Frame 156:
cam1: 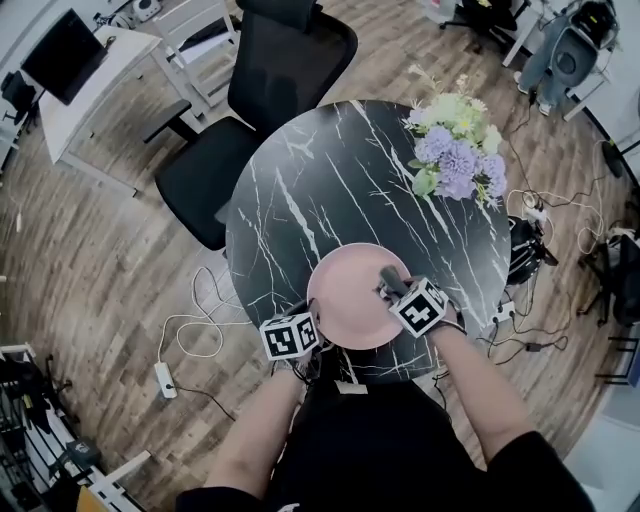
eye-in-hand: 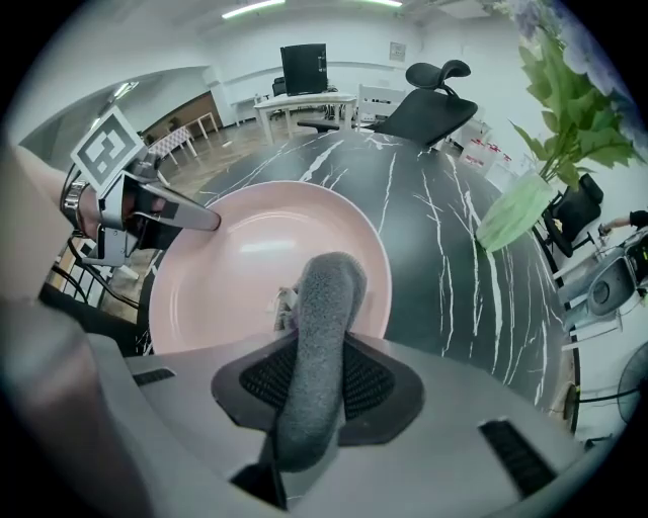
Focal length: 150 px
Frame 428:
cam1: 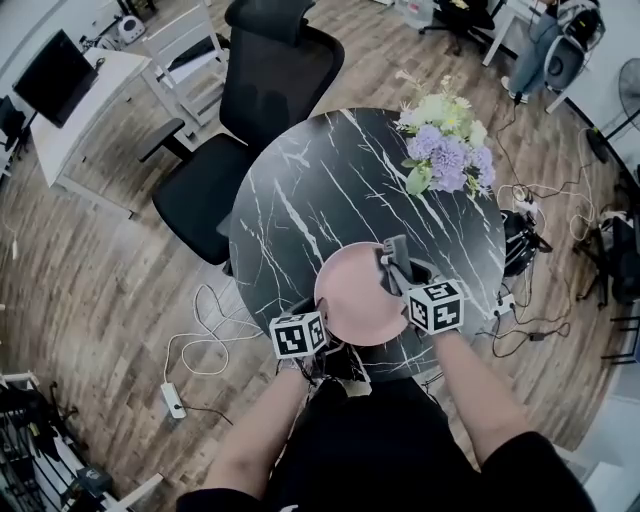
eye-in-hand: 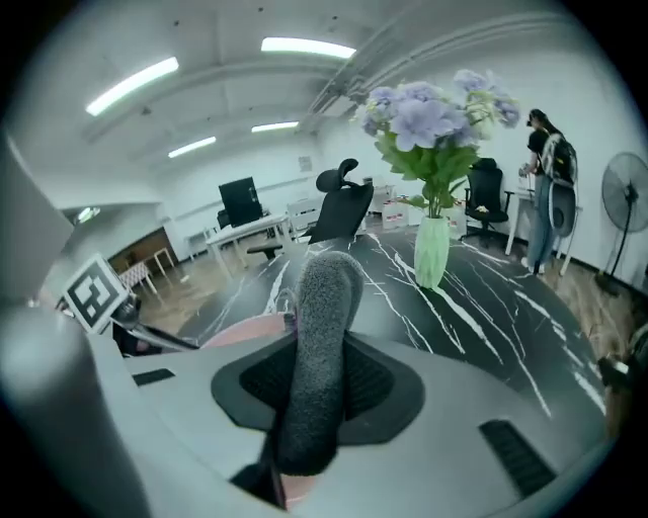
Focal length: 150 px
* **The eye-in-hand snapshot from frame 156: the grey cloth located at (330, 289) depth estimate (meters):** 0.101
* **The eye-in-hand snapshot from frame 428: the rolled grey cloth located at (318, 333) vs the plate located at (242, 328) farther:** plate
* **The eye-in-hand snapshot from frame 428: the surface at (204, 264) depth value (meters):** 3.383
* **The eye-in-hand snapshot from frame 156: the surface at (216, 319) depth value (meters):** 0.133
